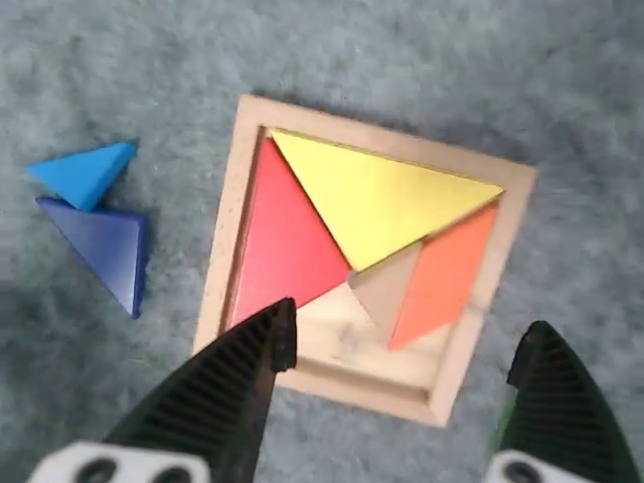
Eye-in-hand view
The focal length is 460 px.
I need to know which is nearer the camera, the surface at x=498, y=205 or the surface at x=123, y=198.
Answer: That would be the surface at x=498, y=205.
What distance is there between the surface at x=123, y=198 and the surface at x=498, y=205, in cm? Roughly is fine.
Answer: My estimate is 17 centimeters.
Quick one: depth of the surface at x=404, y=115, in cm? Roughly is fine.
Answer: Estimated at 19 centimeters.
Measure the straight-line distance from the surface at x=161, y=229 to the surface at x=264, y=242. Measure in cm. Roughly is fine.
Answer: That's roughly 5 centimeters.
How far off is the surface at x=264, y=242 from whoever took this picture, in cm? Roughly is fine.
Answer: Approximately 20 centimeters.
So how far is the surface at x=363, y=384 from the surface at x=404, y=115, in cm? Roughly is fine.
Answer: Somewhere around 12 centimeters.
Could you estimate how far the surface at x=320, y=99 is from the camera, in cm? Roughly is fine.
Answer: Estimated at 19 centimeters.
